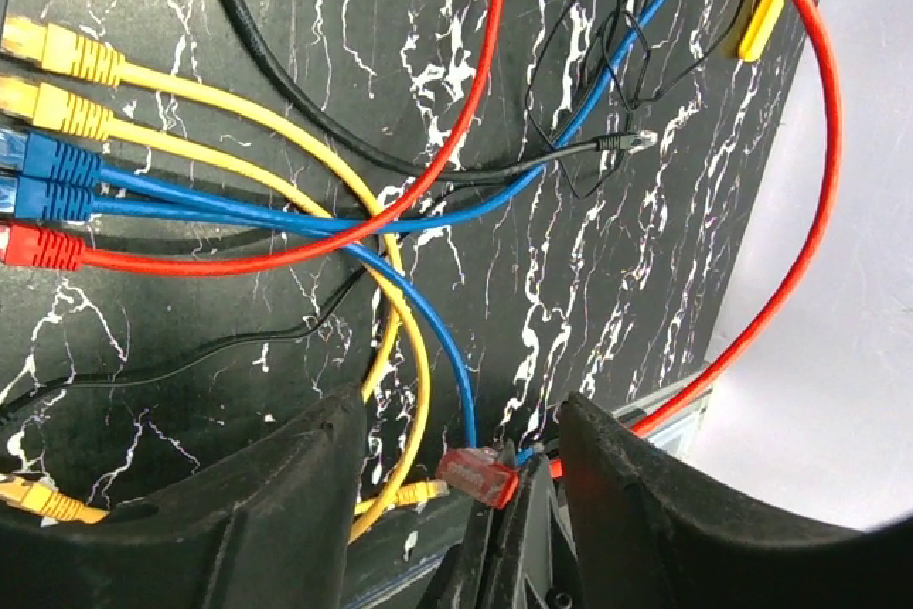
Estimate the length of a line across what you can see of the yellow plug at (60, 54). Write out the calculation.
Physical size ≈ 1.3 cm
Edges: (54, 73), (69, 30)
Size in pixels = √((69 - 54)² + (73 - 30)²) = 46 px
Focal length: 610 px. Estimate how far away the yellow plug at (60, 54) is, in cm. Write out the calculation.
Depth = focal length · physical size / size in pixels = 610 · 1.3 / 46 = 17.2 cm
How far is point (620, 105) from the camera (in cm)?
43.2
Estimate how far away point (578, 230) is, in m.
0.451
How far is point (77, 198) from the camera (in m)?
0.200
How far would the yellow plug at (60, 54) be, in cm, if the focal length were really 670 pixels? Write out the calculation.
Depth = focal length · physical size / size in pixels = 670 · 1.3 / 46 = 18.9 cm
